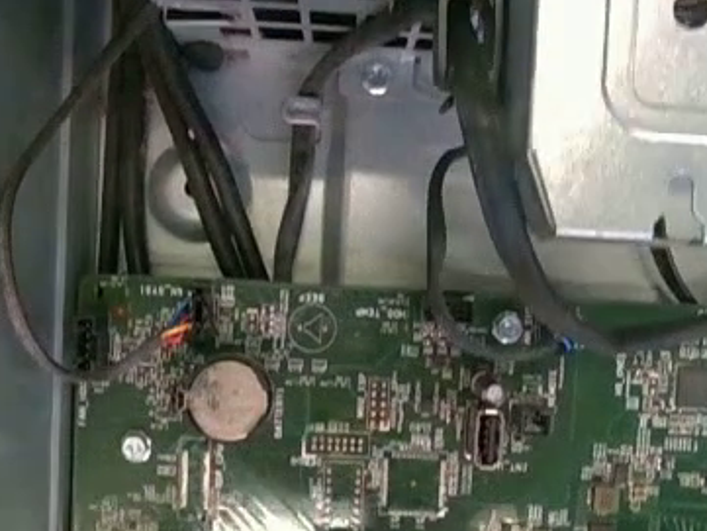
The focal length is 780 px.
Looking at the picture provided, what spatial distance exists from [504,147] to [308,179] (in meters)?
0.095

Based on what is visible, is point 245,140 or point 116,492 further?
point 245,140

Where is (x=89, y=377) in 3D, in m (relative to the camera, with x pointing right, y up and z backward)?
(-0.063, -0.027, -0.183)

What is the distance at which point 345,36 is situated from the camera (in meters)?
0.199

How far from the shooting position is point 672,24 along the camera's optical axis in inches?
4.81

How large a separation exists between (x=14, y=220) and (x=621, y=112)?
12.4 cm

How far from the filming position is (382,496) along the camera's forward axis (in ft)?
0.662

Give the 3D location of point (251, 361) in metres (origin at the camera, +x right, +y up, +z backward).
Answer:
(-0.026, -0.025, -0.200)

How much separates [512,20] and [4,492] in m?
0.142

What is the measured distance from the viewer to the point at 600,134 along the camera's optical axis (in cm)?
12.1

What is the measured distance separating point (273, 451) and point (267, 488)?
0.40 inches

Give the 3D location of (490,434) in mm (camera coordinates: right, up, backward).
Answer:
(34, -42, -189)

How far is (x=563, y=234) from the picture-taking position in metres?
0.121

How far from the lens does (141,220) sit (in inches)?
8.60

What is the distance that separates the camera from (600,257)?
8.59 inches

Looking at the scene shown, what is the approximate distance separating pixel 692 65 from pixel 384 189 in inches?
4.20

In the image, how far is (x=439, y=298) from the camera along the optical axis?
199mm

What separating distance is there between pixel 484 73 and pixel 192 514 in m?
0.135

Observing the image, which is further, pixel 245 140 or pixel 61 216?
pixel 245 140

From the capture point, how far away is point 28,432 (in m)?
0.180
